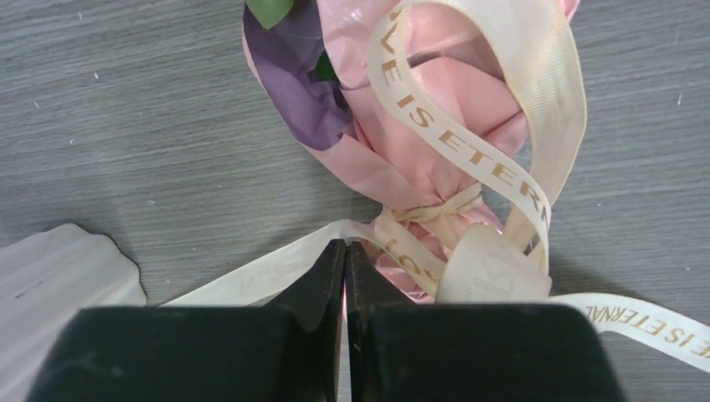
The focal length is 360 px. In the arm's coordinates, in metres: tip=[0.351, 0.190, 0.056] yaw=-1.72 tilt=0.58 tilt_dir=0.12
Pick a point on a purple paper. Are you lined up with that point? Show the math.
Purple paper: at (287, 48)
Where the gripper would land: (358, 214)
Offset right in the picture ≈ -0.021 m
Offset up in the picture ≈ 0.077 m
Picture right, in the arm's axes = (cos(yaw), sin(yaw)) = (cos(-1.72), sin(-1.72)) = (-0.149, -0.989)
Picture up, in the arm's axes = (-sin(yaw), cos(yaw)) = (0.989, -0.149)
Move = offset right × picture right + offset up × picture up = -0.021 × (-0.149, -0.989) + 0.077 × (0.989, -0.149) = (0.079, 0.009) m
Target = tip + move = (0.351, 0.190) + (0.079, 0.009) = (0.430, 0.199) m
Distance to move = √(0.079² + 0.009²) = 0.080 m
Lined up (within 0.02 m)? 0.080 ≥ 0.02, so no
